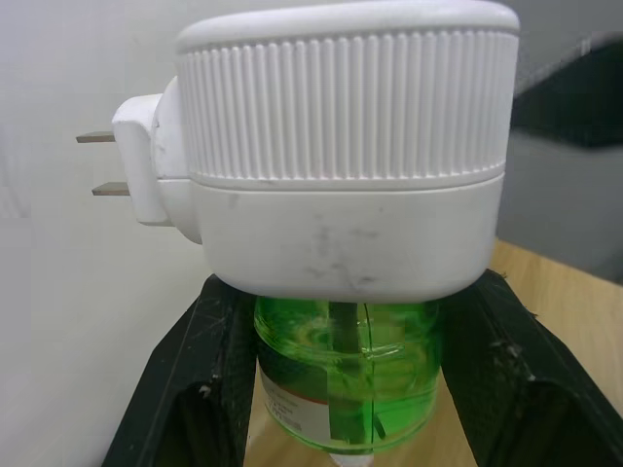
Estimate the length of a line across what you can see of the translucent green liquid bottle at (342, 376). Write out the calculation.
Real size ≈ 3.8 cm
Edge pixels: (262, 375), (437, 379)
Apparent size = √((437 - 262)² + (379 - 375)²) = 175 px
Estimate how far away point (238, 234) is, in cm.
6.2
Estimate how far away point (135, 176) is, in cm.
7.7
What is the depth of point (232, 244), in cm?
6.3
